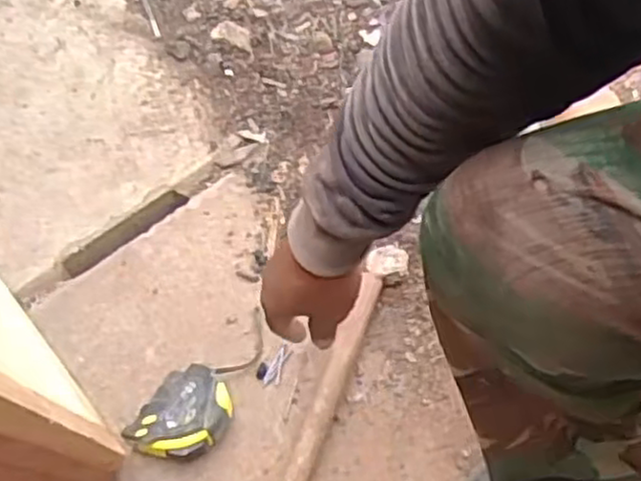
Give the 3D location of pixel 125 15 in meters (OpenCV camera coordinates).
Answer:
(-0.308, -0.357, 1.206)

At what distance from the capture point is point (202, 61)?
1.151 meters

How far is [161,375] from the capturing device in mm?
880

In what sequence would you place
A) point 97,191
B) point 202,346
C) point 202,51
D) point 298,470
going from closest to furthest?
point 298,470
point 202,346
point 97,191
point 202,51

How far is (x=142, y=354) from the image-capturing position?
910mm

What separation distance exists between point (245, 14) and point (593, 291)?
92.7 centimetres

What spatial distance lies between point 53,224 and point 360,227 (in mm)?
616

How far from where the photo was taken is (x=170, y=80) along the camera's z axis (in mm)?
1136

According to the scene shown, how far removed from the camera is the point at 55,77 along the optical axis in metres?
1.137

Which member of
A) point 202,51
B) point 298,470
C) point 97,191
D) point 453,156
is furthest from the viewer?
point 202,51

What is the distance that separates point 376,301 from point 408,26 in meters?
0.541

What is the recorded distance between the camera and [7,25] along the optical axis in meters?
1.209

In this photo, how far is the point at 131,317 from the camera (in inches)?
36.79

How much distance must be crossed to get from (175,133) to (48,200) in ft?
0.645

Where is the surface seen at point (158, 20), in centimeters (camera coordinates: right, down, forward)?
(-25.8, -35.1, 120.7)

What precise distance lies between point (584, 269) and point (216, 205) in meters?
0.699

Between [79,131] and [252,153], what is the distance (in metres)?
0.252

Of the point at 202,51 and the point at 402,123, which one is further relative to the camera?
the point at 202,51

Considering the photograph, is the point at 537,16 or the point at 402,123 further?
the point at 402,123

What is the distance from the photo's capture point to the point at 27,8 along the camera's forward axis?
122.7 centimetres

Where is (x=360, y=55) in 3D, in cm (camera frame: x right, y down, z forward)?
(6.1, -27.5, 110.5)

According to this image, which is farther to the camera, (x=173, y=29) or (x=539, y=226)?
(x=173, y=29)

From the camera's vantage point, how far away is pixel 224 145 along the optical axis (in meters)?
1.071
